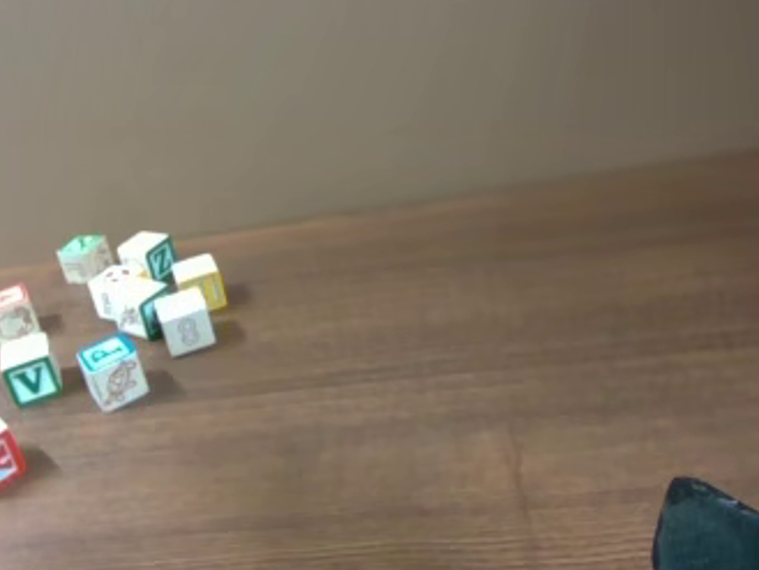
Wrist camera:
1. Should a hand pushing the green-lettered cube near [28, 363] toward the gripper rest on its right side, camera's view?
no
2. Imagine wiping the image blank with a sideways stroke beginning at the right border. Does the pale wooden cube near [109, 365] vanish ahead of the centre point?
no
